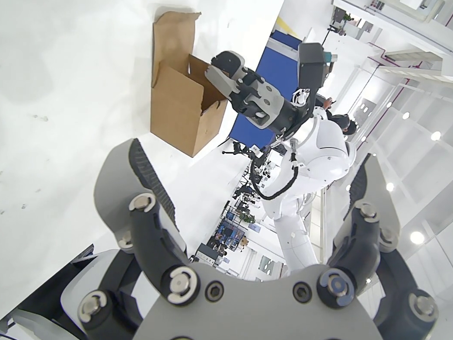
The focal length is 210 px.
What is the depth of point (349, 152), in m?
0.365
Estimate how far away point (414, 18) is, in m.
4.309
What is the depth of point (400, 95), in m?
6.146
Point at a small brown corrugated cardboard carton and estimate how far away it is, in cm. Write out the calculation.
Location: (187, 111)
Edge pixels: (186, 154), (192, 13)
Size in pixels = √((192 − 186)² + (154 − 13)²) = 141 px
Physical size ≈ 19.8 cm
Distance from the camera = focal length × physical size ÷ size in pixels = 210 × 19.8 ÷ 141 = 29.5 cm
